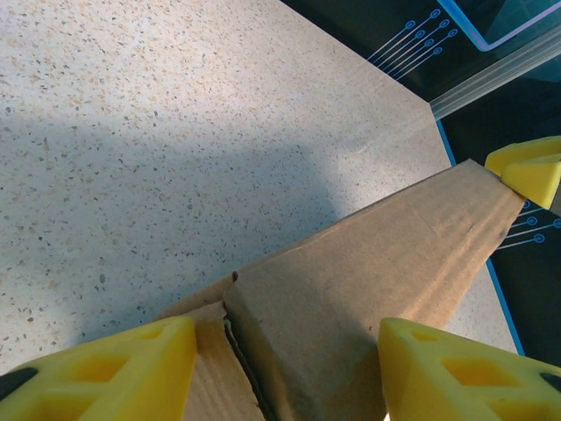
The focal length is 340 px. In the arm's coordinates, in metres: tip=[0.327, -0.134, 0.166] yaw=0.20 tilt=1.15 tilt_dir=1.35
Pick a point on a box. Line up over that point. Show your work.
Box: pixel (293, 354)
Where the gripper would land: (285, 335)
Offset right in the picture: about -0.003 m
Offset up in the picture: about -0.005 m
Picture right, in the arm's axes = (cos(yaw), sin(yaw)) = (cos(0.20), sin(0.20)) = (0.980, 0.199)
Picture up, in the arm's axes = (-sin(yaw), cos(yaw)) = (-0.199, 0.980)
Move = offset right * picture right + offset up * picture up = -0.003 * (0.980, 0.199) + (-0.005) * (-0.199, 0.980) = (-0.002, -0.005) m
Goal = tip + move = (0.327, -0.134) + (-0.002, -0.005) = (0.325, -0.139) m
Distance to move = sqrt((-0.002)^2 + (-0.005)^2) = 0.005 m
Already lined up (within 0.02 m)? 0.005 < 0.02, so yes
